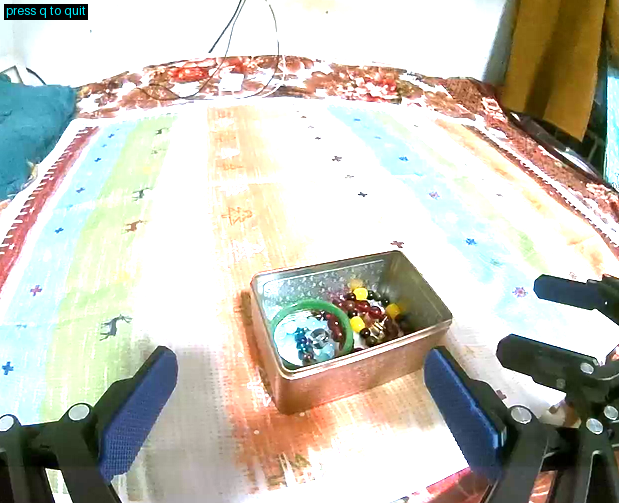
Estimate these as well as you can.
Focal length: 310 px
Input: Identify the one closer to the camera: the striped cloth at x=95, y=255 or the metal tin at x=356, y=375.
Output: the metal tin
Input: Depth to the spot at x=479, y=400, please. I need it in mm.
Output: 71 mm
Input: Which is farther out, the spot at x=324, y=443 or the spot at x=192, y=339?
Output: the spot at x=192, y=339
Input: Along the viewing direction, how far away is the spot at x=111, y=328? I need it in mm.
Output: 241 mm
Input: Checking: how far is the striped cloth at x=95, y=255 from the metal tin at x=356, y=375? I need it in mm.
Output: 328 mm
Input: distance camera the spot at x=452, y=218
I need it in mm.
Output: 456 mm
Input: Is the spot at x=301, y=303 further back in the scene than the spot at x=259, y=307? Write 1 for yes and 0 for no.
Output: 1
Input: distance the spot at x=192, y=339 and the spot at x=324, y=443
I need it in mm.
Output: 145 mm
